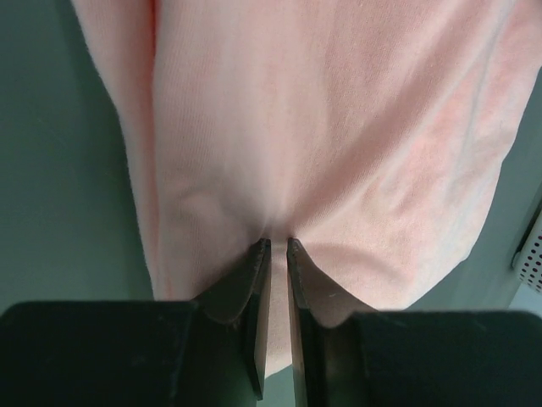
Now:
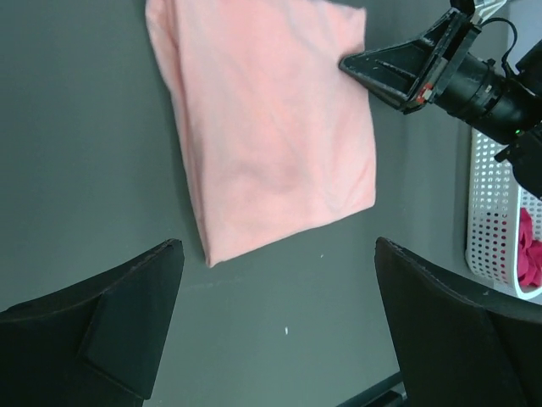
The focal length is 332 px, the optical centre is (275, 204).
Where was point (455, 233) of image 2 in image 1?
[516, 237]
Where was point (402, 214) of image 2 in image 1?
hidden
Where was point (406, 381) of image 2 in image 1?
on the gripper
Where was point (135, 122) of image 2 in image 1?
[36, 160]
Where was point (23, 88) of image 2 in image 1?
out of view
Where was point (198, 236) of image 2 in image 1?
hidden
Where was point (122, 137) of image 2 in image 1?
[1, 204]
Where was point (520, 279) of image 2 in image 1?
out of view
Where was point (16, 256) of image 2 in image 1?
out of view
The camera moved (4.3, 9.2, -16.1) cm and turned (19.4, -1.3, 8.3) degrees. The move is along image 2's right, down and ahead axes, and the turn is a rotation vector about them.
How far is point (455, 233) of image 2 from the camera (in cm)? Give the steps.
Same point in image 1: (516, 237)
Lens distortion: small
Without the rotation = (516, 237) rotated by (-19.4, 1.3, -8.3) degrees = (558, 319)
Parallax in x = 558 - 455 = 103 px
Pixels from centre = 558 - 275 = 283 px
Depth = (focal length * move right - pixels from centre * move ahead) / parallax = (332 * 4.3 - 283 * (-16.1)) / 103 = (1427.6 - (-4556.3)) / 103 = 5983.9 / 103 = 58.1 cm
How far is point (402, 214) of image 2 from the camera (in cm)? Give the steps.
Same point in image 1: hidden, so can't triangulate
Depth by eye ~ 47.2 cm
